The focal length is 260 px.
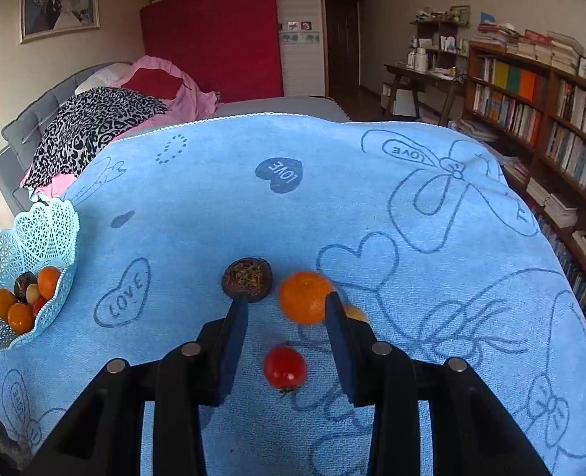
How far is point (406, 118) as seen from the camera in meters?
2.613

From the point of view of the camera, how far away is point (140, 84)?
4.613 ft

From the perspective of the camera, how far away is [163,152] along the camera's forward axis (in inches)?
15.17

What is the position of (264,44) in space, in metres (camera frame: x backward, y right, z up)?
(-2.547, -0.340, 2.410)

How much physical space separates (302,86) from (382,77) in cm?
150.2

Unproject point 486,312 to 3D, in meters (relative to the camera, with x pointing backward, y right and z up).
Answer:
(-0.171, 0.169, -0.065)

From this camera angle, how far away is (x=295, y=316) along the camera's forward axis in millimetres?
175

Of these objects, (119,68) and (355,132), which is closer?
(355,132)

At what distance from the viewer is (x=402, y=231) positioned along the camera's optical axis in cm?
23.9

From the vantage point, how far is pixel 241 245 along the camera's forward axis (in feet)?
0.792

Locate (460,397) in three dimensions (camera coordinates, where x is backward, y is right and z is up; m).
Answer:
(-0.051, 0.047, -0.045)

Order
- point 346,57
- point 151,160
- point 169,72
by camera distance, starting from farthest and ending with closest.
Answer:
point 346,57, point 169,72, point 151,160

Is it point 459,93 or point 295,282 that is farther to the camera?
point 459,93

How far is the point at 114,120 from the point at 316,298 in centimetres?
128.7

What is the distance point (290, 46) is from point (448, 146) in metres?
3.386

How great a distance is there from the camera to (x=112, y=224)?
27.0 centimetres

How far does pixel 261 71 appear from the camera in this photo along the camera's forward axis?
2.766m

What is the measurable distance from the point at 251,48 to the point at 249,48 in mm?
24

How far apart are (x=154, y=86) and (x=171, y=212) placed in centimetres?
184.7

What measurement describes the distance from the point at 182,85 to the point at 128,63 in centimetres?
87.6

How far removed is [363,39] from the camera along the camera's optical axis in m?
3.868

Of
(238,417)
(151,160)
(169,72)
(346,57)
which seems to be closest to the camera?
(238,417)
